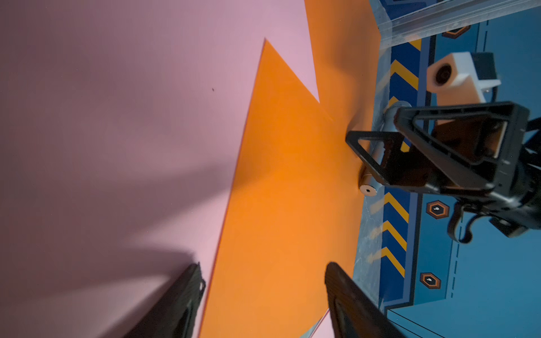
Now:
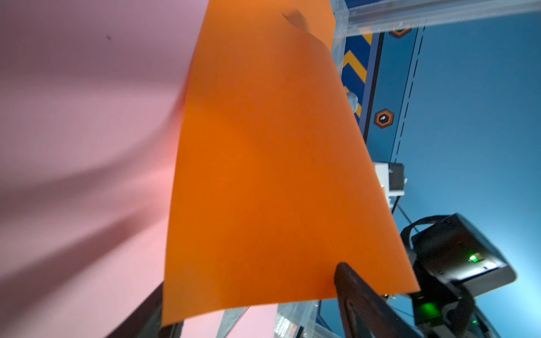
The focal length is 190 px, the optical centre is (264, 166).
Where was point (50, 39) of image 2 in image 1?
[181, 97]
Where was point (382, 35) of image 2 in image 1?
[433, 39]
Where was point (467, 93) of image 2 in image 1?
out of view
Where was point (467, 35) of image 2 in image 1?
out of view
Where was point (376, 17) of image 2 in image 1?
[423, 22]
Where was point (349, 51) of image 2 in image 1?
[395, 61]
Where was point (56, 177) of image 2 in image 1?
[179, 200]
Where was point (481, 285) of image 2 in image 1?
out of view
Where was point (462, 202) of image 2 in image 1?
out of view
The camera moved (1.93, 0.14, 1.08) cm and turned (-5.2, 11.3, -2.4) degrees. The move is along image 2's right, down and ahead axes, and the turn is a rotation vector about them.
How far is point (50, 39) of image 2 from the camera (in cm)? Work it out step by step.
In image 1: (181, 97)
Lens distortion: small, but non-square pixels can throw off triangulation
Depth by eye ≈ 6.2 cm
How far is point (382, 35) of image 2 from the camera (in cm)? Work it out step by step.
In image 1: (433, 39)
Lens distortion: small, but non-square pixels can throw off triangulation
Depth by eye ≈ 46.1 cm
